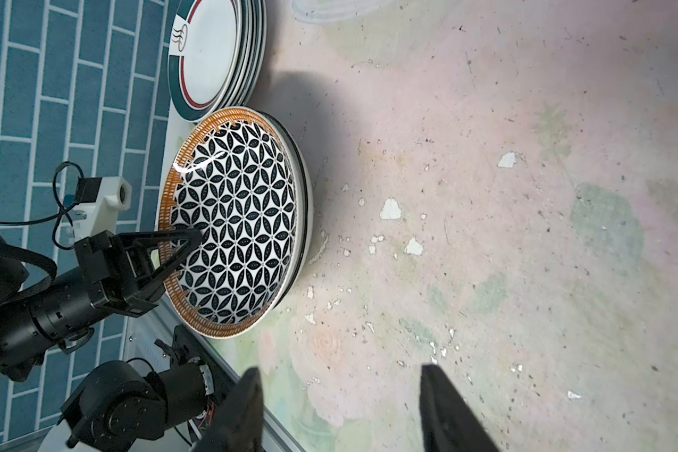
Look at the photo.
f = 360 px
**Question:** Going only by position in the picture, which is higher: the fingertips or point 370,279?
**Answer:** point 370,279

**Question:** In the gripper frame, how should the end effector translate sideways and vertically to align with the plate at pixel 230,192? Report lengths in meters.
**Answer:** 0.116 m left, then 0.106 m down

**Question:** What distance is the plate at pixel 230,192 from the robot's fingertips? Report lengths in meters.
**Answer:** 0.326 m

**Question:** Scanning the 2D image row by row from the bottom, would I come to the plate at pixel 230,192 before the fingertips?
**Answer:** no

